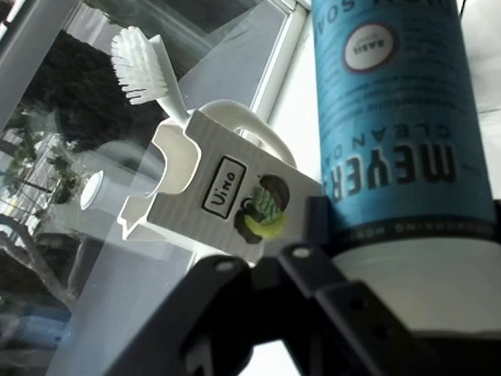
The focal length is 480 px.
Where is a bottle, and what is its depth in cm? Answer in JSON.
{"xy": [413, 244], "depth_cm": 13.0}
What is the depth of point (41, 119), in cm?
67.0
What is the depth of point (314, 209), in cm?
15.0
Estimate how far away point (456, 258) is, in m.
0.129
